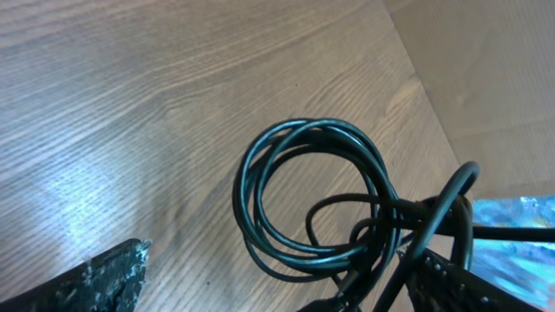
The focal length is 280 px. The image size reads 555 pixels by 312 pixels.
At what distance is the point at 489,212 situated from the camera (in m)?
0.829

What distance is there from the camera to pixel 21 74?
21.4 centimetres

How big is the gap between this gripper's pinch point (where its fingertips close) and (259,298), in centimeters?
24.5

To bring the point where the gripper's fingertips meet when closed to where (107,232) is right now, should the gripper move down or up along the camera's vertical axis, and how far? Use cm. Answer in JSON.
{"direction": "down", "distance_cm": 2.9}

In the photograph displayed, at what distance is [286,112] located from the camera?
15.48 inches

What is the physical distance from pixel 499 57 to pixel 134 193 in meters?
0.770

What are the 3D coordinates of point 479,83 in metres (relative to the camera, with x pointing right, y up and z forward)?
(0.483, 0.175, 0.672)

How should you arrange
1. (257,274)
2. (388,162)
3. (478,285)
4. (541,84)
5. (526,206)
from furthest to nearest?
1. (526,206)
2. (541,84)
3. (388,162)
4. (257,274)
5. (478,285)

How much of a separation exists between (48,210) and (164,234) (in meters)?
0.089

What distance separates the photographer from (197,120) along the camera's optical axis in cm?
30.2

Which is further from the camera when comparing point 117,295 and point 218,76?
point 218,76

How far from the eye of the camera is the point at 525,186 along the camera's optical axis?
0.734 m

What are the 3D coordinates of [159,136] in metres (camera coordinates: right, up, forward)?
(-0.115, 0.019, 0.273)

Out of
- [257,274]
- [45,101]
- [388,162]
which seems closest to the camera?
[45,101]

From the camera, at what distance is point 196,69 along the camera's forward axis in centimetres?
31.4

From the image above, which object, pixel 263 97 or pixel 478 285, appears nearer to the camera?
pixel 478 285

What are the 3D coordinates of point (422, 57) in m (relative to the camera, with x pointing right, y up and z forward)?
(0.368, 0.252, 0.715)

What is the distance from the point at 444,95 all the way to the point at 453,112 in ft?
0.170

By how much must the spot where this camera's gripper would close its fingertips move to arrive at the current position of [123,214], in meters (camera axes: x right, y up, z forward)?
(-0.131, -0.016, 0.144)

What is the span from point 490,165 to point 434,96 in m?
0.241

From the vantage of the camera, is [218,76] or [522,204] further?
[522,204]

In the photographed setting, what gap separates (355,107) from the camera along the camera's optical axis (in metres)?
0.510

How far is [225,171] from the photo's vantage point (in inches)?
12.28

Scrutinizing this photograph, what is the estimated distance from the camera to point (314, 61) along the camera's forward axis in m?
0.459

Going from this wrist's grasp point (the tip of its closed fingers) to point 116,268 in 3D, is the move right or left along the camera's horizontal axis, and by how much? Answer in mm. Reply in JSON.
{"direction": "left", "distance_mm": 44}

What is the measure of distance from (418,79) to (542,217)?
0.508m

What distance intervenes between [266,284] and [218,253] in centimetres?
7.2
